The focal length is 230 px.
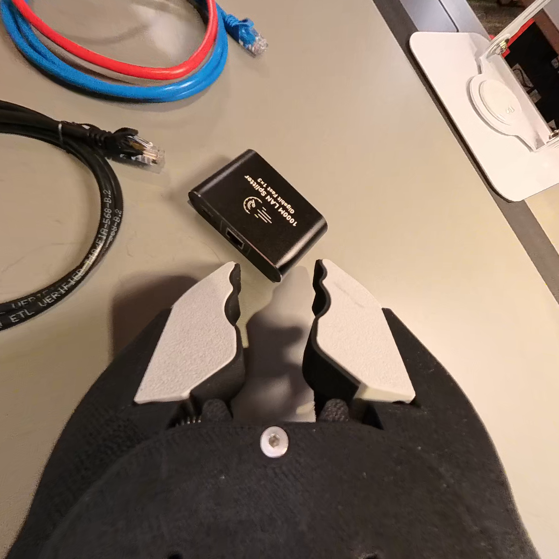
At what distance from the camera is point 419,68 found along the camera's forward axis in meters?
0.265

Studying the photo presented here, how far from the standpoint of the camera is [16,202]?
0.127 m

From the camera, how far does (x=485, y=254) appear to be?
0.721 feet

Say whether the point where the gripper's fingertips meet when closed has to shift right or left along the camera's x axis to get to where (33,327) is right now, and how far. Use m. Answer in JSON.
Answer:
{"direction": "left", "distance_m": 0.120}

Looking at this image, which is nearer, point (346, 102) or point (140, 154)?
point (140, 154)

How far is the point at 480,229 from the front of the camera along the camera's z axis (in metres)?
0.227

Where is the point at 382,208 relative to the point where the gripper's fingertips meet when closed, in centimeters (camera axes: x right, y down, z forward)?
(8.8, -5.2, 5.5)

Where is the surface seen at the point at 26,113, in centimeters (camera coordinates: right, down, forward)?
(-13.9, -9.1, 12.9)

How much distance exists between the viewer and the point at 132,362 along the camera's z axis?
7.1 centimetres

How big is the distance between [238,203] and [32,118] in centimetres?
12.0

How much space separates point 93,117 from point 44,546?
201 mm

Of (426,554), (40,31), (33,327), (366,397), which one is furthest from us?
(40,31)

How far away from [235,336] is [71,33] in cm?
23.9

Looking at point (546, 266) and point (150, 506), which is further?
point (546, 266)

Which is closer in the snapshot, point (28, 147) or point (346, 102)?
point (28, 147)

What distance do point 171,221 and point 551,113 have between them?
1737mm

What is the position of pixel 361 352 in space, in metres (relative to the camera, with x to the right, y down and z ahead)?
(0.026, 0.023, 0.074)

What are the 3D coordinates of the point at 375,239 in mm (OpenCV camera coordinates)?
(78, -32, 189)

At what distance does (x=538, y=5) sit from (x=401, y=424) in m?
0.462

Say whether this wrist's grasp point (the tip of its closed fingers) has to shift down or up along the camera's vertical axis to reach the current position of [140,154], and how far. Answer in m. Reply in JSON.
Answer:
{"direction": "up", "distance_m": 0.066}

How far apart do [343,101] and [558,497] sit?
363 millimetres

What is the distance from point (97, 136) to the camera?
0.133 metres

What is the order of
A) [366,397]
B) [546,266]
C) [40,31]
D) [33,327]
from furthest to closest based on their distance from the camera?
[546,266]
[40,31]
[33,327]
[366,397]

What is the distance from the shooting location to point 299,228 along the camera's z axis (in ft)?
0.481

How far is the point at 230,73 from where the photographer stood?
18.9cm

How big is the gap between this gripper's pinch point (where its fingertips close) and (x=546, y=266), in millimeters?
291

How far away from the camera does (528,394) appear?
0.631 feet
